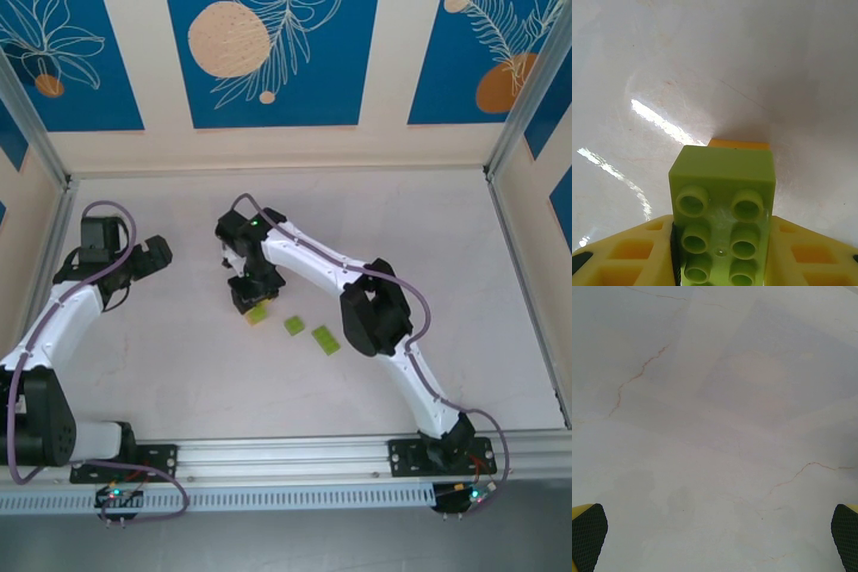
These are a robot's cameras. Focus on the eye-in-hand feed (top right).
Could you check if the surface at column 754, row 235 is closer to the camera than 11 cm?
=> Yes
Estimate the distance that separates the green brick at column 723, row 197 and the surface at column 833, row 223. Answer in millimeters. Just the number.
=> 98
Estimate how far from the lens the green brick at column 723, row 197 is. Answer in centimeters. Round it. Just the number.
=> 7
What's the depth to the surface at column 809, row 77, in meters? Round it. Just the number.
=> 0.10
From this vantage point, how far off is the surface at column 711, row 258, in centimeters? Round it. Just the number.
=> 8
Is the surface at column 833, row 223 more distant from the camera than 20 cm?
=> No
